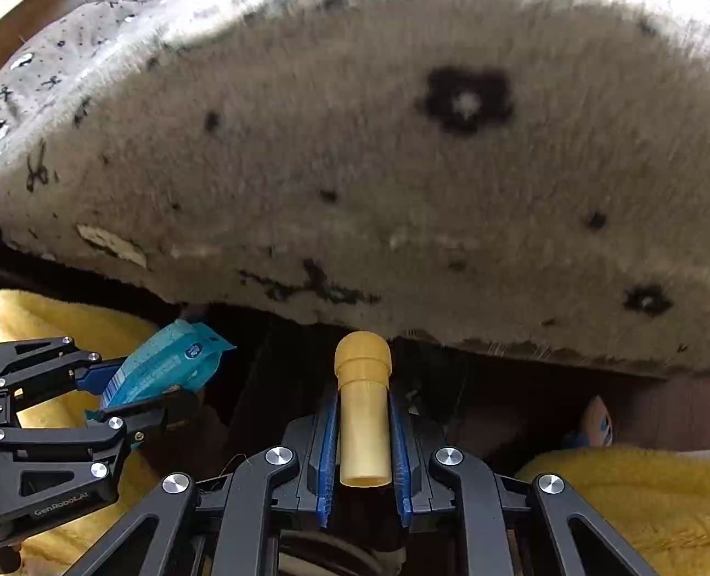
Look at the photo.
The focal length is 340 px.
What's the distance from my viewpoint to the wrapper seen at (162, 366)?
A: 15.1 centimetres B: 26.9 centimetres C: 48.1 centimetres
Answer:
A: 15.1 centimetres
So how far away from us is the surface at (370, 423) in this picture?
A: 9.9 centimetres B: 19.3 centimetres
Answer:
A: 9.9 centimetres
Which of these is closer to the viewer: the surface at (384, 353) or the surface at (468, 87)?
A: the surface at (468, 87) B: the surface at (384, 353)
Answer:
A: the surface at (468, 87)
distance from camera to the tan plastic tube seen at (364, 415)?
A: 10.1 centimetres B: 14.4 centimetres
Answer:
A: 10.1 centimetres
